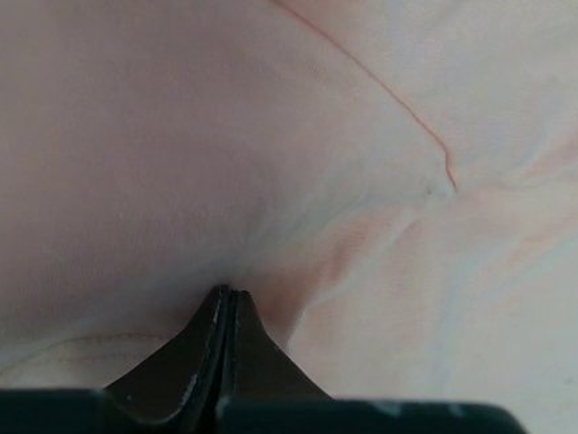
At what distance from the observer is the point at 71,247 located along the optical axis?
0.128 m

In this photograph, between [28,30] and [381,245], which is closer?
[28,30]

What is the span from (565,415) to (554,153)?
0.136 meters

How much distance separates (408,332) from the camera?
0.586ft

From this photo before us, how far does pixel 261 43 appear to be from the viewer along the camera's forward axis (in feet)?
0.424

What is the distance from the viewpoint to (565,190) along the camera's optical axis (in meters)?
0.184

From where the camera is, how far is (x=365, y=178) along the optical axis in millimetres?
150

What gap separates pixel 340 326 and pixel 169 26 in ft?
0.340

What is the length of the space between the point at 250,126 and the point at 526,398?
173 millimetres

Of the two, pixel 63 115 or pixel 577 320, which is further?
pixel 577 320

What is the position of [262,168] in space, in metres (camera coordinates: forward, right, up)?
(0.137, -0.007, 0.013)

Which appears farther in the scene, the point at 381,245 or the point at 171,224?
the point at 381,245

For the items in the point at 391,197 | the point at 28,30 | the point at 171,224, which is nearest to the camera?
the point at 28,30

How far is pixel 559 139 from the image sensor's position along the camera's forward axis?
0.169 m

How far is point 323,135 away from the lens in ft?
0.460

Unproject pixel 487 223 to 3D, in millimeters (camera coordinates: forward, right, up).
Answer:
(176, 65, -2)

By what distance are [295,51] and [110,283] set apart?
0.076m

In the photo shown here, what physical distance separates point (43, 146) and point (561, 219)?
0.549 feet

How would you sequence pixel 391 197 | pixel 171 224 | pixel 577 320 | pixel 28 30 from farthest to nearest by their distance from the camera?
pixel 577 320 → pixel 391 197 → pixel 171 224 → pixel 28 30

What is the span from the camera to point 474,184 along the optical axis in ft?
0.545

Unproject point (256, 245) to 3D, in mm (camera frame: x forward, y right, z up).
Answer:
(146, -9, -8)

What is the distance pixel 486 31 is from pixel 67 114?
113 mm

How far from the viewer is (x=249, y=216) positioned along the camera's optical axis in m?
0.141
